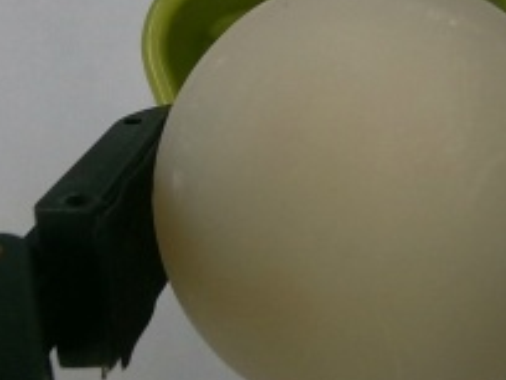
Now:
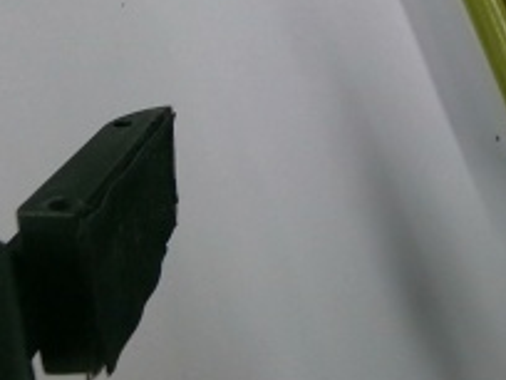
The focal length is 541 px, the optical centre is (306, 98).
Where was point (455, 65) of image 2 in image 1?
hidden
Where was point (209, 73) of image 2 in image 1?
out of view
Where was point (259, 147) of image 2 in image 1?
hidden
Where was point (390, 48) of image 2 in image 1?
hidden
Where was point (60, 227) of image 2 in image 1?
on the gripper
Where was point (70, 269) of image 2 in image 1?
on the gripper
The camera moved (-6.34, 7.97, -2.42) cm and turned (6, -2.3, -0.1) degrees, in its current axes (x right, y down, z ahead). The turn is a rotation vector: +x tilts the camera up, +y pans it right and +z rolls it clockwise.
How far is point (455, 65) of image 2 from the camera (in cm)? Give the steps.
Same point in image 1: hidden, so can't triangulate
Estimated depth ≈ 18.2 cm
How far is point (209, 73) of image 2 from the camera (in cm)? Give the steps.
Same point in image 1: out of view, so can't triangulate
Estimated depth ≈ 19.0 cm
